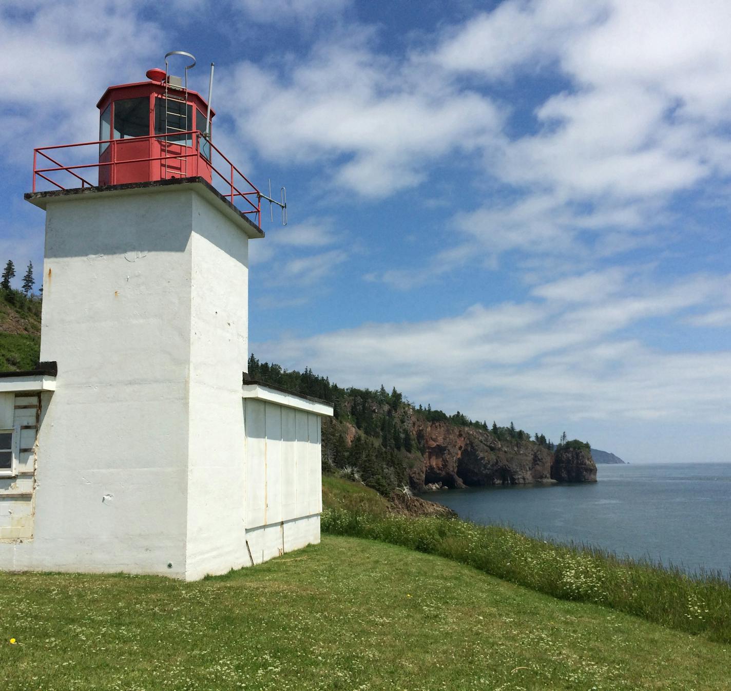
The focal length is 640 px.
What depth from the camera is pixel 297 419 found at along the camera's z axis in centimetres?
1777

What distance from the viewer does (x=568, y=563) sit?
46.3ft

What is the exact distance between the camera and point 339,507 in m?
28.4

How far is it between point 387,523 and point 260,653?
13.3 meters

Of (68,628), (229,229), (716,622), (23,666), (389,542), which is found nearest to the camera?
(23,666)

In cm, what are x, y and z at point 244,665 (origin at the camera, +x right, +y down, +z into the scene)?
(-137, 363, 722)

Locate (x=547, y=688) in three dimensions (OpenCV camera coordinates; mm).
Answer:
(2068, 3889, 7215)

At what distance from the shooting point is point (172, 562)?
465 inches

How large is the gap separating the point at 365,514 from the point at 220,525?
10430 mm

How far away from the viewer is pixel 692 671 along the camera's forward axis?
27.8 ft

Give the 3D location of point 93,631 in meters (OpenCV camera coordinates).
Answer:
(-3.40, 3.58, 7.95)

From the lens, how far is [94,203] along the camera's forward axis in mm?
13156

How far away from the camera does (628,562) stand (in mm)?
16312

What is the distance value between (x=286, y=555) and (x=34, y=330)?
52.9 meters

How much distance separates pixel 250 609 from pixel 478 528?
11.3 m

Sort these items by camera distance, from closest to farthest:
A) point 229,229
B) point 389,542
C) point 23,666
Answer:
1. point 23,666
2. point 229,229
3. point 389,542

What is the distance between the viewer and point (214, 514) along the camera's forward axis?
12.8 m

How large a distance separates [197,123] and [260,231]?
9.40ft

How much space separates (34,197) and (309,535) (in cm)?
1111

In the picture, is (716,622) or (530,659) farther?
(716,622)

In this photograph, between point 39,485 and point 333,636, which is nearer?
point 333,636

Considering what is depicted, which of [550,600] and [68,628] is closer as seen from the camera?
[68,628]

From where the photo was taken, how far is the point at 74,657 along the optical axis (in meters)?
6.98
